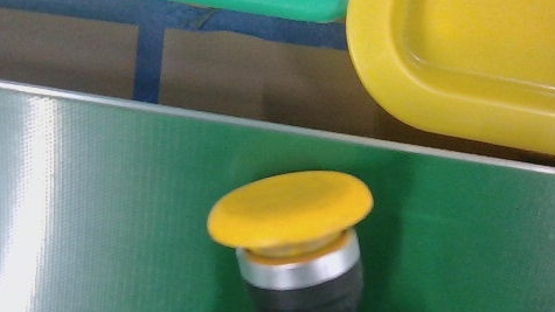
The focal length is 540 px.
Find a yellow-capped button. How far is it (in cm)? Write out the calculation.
Pixel: (291, 213)
Edge pixels: (210, 232), (370, 195)
Size in pixels = √((370 - 210)² + (232 - 195)²) = 164 px
Real size ≈ 4.1 cm
Distance from the camera = focal length × real size / size in pixels = 540 × 4.1 / 164 = 13.5 cm
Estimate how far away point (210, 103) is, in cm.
21.3
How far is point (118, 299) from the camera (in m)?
0.153
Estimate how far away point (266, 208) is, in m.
0.133
